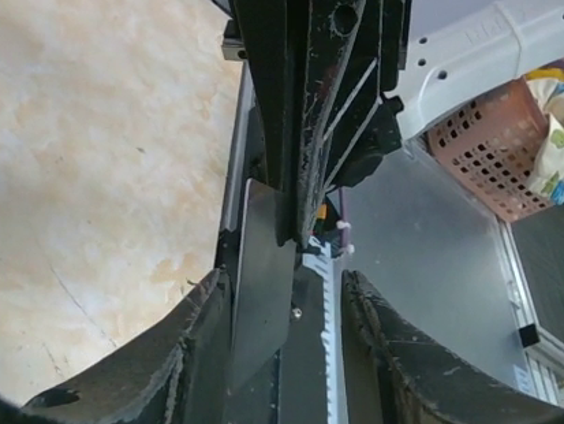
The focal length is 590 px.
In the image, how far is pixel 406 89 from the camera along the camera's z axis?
458mm

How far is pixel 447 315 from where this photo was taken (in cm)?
70.3

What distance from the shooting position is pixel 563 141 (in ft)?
2.739

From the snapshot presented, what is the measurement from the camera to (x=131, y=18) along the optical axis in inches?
21.77

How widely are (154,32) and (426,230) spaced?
430 millimetres

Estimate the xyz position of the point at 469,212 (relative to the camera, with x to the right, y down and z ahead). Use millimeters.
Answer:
(294, 1, 928)

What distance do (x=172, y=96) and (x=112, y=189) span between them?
0.465 ft

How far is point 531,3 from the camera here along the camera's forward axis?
1.455ft

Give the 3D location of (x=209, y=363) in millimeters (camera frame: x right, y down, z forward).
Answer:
(-12, 26, 102)

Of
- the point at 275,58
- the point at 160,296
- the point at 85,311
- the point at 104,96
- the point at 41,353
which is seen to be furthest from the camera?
the point at 104,96

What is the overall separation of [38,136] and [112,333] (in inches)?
5.76

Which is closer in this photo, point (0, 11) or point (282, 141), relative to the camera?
point (282, 141)

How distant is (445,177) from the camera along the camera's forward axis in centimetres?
93.5

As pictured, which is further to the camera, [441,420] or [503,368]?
[503,368]

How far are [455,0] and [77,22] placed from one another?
0.494 meters

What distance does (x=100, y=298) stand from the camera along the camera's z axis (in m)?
0.380

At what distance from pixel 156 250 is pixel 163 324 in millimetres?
336

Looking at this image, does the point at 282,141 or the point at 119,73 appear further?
the point at 119,73

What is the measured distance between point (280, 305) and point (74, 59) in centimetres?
34.1

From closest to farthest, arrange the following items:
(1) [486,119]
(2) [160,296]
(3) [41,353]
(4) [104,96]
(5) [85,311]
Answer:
(3) [41,353] < (5) [85,311] < (2) [160,296] < (4) [104,96] < (1) [486,119]

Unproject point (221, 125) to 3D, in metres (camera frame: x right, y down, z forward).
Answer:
(-0.059, -0.084, 0.573)

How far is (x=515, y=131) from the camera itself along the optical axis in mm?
856

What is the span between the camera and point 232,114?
596 millimetres
